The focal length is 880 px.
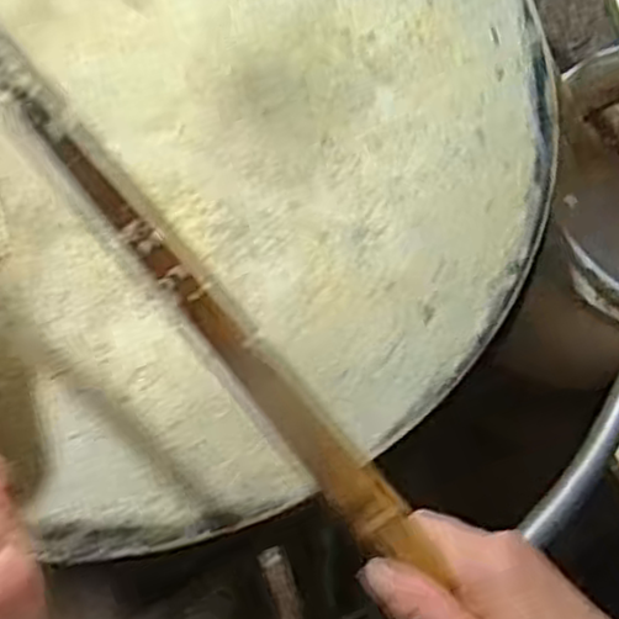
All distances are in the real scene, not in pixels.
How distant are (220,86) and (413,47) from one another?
0.469 ft

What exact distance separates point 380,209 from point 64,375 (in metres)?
0.225

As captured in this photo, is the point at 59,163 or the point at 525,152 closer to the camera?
the point at 59,163

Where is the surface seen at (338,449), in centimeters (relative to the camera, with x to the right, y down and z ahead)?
(1.3, 6.3, 40.6)

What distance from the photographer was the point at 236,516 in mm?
501

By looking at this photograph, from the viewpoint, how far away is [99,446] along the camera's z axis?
0.505 m

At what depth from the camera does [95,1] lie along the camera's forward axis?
608 mm

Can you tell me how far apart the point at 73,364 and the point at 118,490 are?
0.258ft

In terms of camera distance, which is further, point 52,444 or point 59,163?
point 52,444

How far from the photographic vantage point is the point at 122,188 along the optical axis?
39.8 centimetres

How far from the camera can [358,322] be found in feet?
1.793

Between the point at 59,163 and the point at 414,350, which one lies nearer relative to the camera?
the point at 59,163

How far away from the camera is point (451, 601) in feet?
1.275

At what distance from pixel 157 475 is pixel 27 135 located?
208 mm

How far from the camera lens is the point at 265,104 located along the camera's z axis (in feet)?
1.936

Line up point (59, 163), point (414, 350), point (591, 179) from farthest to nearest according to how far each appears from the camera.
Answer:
point (591, 179), point (414, 350), point (59, 163)

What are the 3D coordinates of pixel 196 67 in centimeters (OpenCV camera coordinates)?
(-7.8, -16.8, 59.7)

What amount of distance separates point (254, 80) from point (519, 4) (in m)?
0.211

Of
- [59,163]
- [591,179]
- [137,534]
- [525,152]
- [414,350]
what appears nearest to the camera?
[59,163]

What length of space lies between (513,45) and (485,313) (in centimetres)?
21.1

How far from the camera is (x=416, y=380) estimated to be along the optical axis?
21.15 inches

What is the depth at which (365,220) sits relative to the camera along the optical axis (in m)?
0.571

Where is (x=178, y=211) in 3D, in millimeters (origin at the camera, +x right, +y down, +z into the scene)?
(-84, -63, 553)
